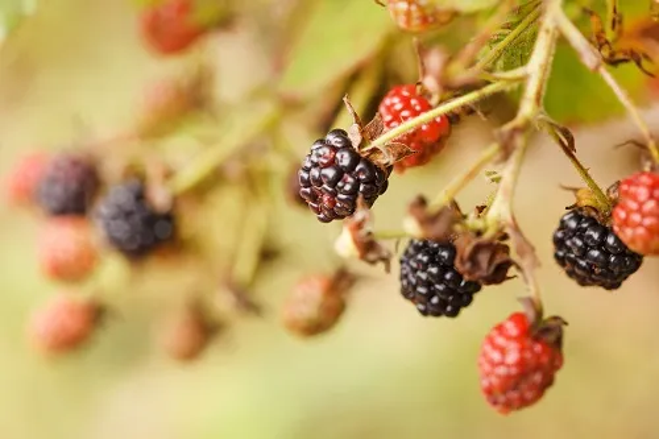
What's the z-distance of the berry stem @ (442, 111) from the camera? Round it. 8 in from the camera.
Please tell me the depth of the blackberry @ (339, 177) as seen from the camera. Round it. About 9 in from the camera.
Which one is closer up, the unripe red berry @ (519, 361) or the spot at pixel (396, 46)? It looks like the unripe red berry @ (519, 361) is nearer.
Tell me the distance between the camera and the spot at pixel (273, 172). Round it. It's about 13 in away.
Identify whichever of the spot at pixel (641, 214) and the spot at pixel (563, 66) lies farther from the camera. The spot at pixel (563, 66) is further.
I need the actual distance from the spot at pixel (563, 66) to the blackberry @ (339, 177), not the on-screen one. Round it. That's roughly 4 in.
